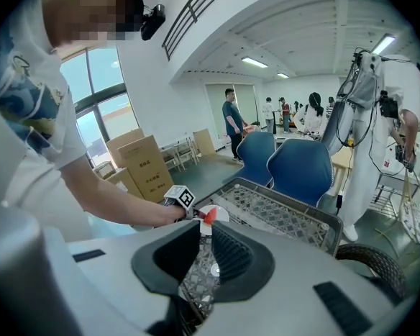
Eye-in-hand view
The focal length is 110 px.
pixel (124,231) z-depth (cm) = 138
far object pixel (132,105) vs the lattice table at pixel (287,215) = pixel (132,105)
estimated depth of pixel (302,166) (cm) = 58
far object pixel (150,181) vs pixel (187,103) = pixel (187,103)
range to pixel (198,146) (cm) = 378
depth reading for pixel (217,120) (cm) = 419
